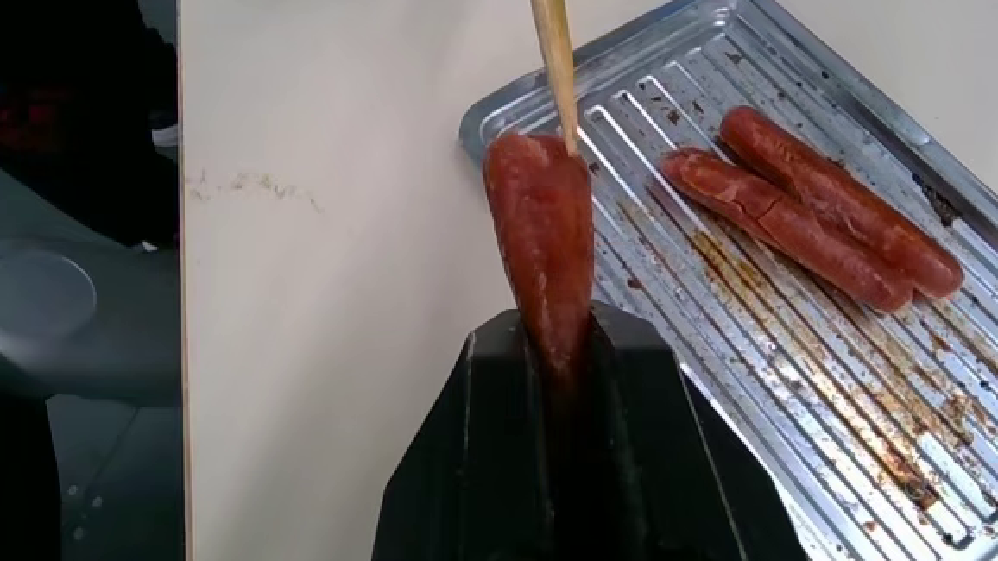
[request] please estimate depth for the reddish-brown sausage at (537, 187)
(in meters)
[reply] The camera is 0.09 meters from the reddish-brown sausage at (537, 187).
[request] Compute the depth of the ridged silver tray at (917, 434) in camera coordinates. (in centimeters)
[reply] Its depth is about 21 centimeters.
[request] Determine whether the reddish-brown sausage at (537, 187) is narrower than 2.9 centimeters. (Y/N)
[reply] Y.
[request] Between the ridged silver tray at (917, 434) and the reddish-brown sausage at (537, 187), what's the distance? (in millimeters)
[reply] That's roughly 178 millimeters.
